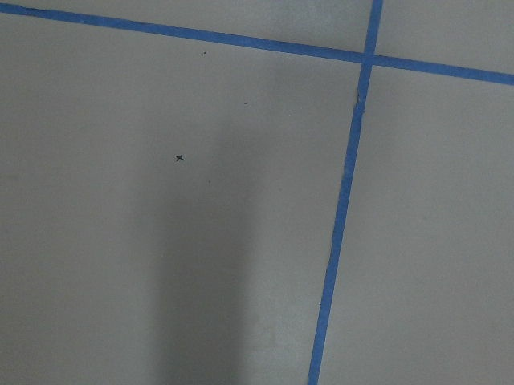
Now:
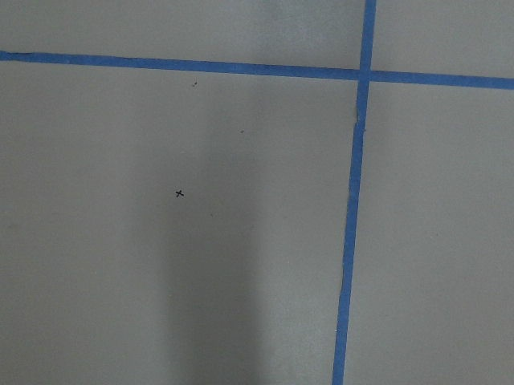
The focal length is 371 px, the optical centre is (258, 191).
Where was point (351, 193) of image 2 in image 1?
[346, 171]
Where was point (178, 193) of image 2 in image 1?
[179, 158]
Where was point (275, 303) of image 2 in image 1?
[263, 272]
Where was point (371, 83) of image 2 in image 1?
[374, 66]
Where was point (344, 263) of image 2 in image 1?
[333, 238]
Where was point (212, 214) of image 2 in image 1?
[209, 181]
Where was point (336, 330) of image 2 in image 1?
[321, 303]
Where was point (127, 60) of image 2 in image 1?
[140, 25]
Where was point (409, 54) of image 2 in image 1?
[412, 43]
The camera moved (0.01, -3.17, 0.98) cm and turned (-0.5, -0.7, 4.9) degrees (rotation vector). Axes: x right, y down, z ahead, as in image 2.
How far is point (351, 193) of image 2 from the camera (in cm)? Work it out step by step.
Match in image 1: (346, 171)
Lens distortion: small
With the camera's turn undone = (346, 171) rotated by (0.5, 0.7, -4.9) degrees = (349, 160)
Parallax in y = 160 - 193 = -33 px
Pixels from centre = 160 - 191 = -31 px
Depth = (focal length × move down - pixels from centre × move ahead) / parallax = (371 × (-3.17) - (-31) × 0.98) / (-33) = (-1176.07 - (-30.38)) / (-33) = -1145.69 / (-33) = 34.7 cm
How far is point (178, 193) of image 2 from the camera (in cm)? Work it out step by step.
Match in image 1: (179, 158)
Lens distortion: small
With the camera's turn undone = (179, 158) rotated by (0.5, 0.7, -4.9) degrees = (181, 161)
Parallax in y = 161 - 193 = -32 px
Pixels from centre = 161 - 191 = -30 px
Depth = (focal length × move down - pixels from centre × move ahead) / parallax = (371 × (-3.17) - (-30) × 0.98) / (-32) = (-1176.07 - (-29.4)) / (-32) = -1146.67 / (-32) = 35.8 cm
